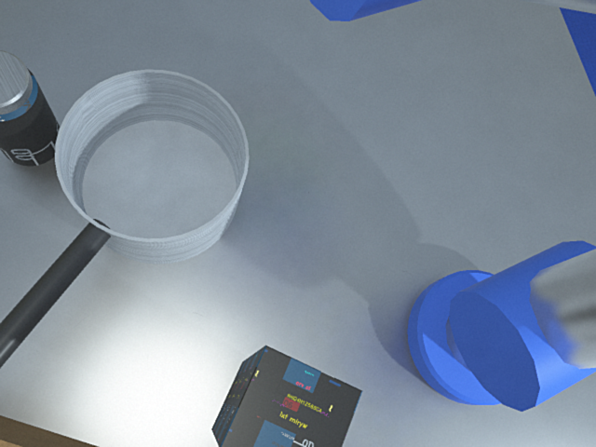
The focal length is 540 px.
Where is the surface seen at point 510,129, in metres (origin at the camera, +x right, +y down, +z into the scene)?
(0.268, -0.118, 0.683)

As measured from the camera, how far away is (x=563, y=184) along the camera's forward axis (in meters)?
0.672

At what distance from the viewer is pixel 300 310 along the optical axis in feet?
1.861

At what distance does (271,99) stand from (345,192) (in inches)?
5.54

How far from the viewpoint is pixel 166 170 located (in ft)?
1.911

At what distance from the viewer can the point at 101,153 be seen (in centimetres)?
57.6

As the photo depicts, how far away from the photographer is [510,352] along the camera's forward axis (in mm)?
417

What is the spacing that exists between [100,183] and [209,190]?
4.46 inches

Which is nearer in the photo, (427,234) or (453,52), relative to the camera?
(427,234)

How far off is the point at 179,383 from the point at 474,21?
1.919ft

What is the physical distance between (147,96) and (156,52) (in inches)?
4.07

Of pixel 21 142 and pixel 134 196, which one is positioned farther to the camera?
pixel 134 196

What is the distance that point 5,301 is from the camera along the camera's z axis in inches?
20.45

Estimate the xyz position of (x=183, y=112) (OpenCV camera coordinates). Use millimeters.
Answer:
(-122, -119, 579)

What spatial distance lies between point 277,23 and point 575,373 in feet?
1.644

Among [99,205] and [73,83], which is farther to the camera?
[73,83]

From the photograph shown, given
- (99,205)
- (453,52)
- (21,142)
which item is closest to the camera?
(21,142)

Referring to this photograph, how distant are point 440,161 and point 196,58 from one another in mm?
313

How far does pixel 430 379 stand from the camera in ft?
1.807

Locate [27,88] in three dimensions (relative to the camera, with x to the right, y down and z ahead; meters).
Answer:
(-0.230, -0.115, 0.462)

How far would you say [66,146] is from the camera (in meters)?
0.497

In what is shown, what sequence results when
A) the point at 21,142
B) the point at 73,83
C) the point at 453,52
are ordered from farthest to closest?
the point at 453,52, the point at 73,83, the point at 21,142

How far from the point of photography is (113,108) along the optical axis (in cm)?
54.4
